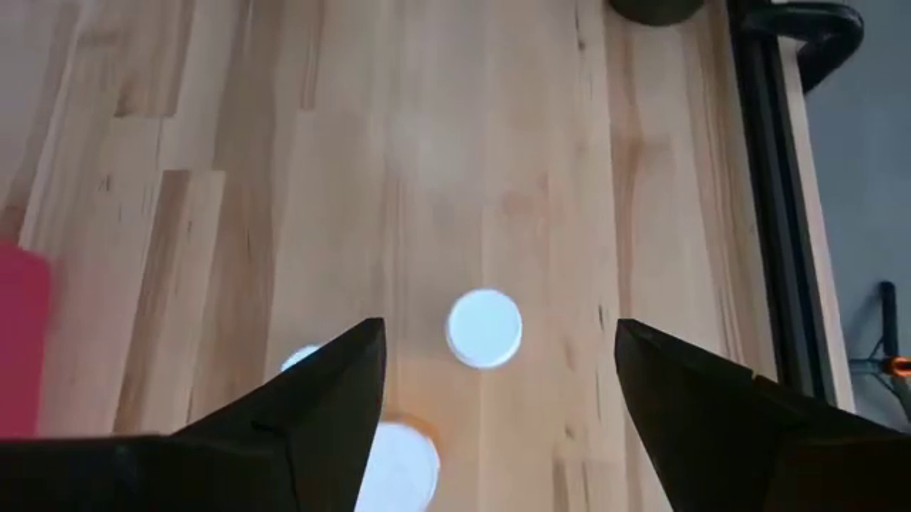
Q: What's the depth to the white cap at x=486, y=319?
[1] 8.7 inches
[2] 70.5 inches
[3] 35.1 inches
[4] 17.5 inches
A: 1
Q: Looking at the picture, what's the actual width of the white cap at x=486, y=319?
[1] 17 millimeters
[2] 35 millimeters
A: 2
